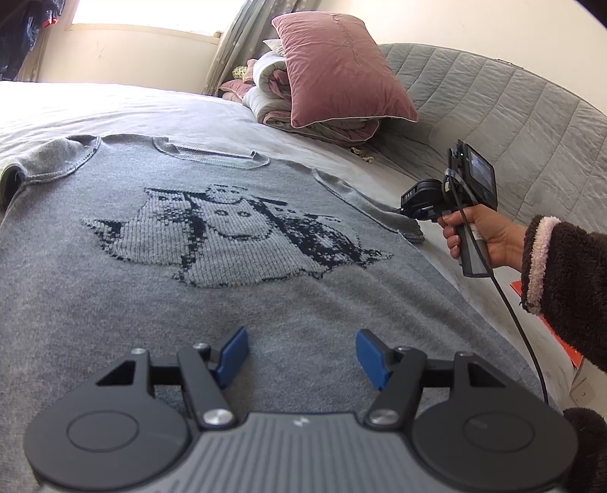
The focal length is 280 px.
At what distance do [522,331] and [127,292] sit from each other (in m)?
0.43

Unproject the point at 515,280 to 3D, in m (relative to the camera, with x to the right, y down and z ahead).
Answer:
(0.461, 0.027, 0.482)

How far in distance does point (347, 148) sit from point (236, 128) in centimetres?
53.5

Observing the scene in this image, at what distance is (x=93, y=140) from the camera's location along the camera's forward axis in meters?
0.28

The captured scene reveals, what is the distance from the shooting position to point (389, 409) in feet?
0.20

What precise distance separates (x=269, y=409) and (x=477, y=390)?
0.09 metres

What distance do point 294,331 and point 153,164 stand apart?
275 millimetres

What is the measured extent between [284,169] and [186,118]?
0.40m

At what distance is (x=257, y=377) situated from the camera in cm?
13.1

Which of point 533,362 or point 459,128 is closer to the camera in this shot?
point 533,362

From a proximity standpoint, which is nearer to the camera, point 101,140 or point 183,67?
point 101,140

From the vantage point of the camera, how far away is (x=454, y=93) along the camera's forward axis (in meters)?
0.82

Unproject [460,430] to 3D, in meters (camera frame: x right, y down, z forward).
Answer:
(0.036, 0.037, 0.049)

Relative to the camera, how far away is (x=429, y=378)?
0.09 m

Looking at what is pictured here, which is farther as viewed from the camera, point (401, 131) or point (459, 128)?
point (401, 131)

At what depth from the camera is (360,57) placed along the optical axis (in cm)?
72.0

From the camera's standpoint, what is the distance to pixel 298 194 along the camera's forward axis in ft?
1.25

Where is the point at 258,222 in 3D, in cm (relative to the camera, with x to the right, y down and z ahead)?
(-3.9, -4.1, 25.4)

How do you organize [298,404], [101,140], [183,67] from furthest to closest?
[183,67] → [101,140] → [298,404]

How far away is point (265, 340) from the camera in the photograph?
0.503 ft

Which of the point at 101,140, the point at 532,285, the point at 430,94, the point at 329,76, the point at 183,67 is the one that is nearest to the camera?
the point at 532,285

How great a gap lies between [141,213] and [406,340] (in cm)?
23.1

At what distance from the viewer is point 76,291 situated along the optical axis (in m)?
0.12
